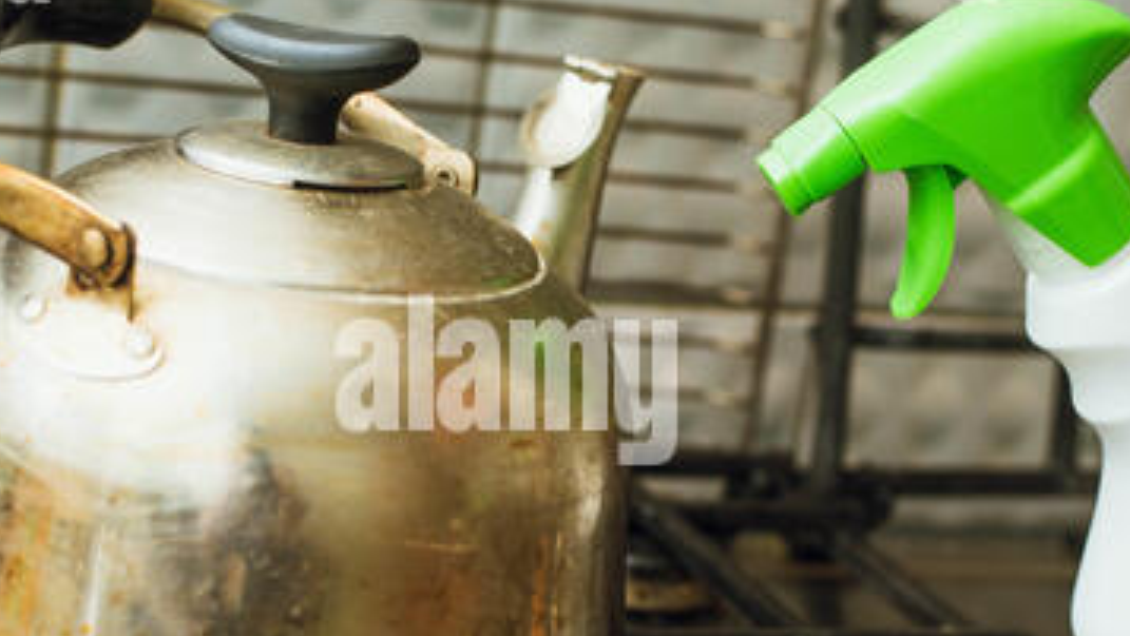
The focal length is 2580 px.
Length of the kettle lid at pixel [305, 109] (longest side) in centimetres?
6.3 centimeters.
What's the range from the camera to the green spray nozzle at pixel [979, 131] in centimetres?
71.4 centimeters.
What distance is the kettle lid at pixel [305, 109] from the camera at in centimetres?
69.4 centimeters.
